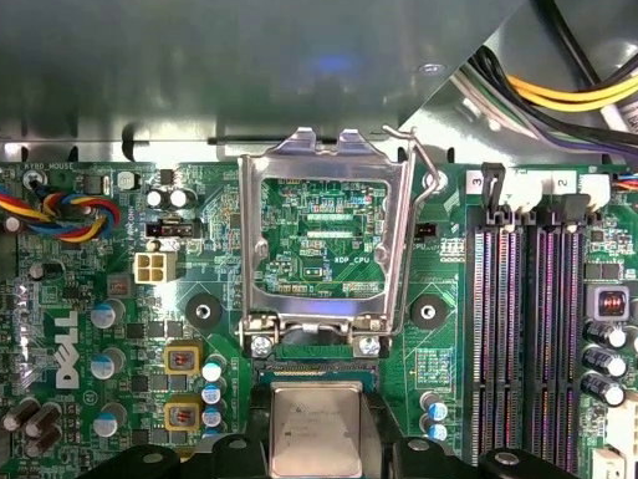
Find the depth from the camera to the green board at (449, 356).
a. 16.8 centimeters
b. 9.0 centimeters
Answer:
a
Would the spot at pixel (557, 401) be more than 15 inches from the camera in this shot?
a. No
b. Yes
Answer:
a
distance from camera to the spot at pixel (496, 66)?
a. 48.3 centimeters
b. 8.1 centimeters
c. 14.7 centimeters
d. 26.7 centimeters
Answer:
c
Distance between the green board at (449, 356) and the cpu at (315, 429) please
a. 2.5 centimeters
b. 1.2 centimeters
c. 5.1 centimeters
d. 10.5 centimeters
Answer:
c
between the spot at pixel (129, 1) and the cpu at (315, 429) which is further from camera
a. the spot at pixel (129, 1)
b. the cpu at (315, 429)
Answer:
b
